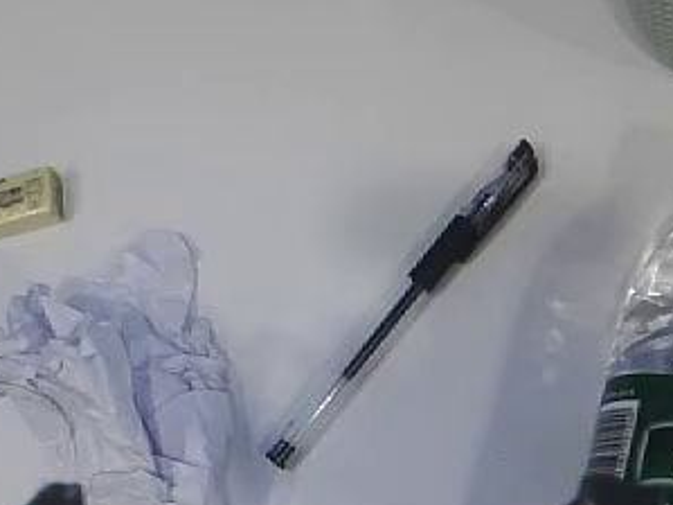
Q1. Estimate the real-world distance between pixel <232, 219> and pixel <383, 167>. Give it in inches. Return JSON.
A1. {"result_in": 2.5}

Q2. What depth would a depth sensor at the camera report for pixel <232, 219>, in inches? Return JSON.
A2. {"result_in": 17.2}

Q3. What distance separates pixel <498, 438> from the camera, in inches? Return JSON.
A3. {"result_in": 14.8}

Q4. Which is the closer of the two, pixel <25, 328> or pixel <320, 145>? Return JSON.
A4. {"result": "pixel <25, 328>"}

